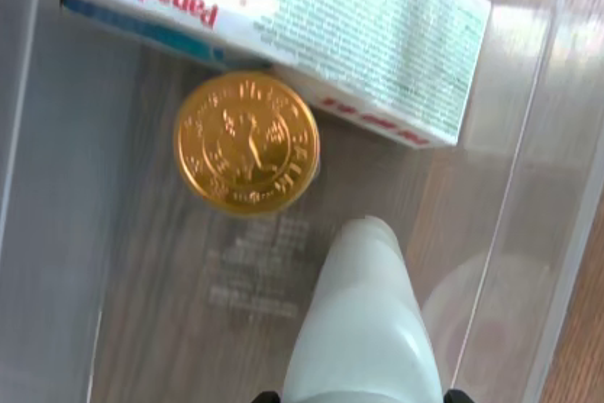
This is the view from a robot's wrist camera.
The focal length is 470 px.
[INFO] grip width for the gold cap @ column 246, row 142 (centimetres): 3.8
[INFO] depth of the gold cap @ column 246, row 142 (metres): 0.127
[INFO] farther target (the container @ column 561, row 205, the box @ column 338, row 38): container
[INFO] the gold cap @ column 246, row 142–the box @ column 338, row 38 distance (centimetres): 3.9
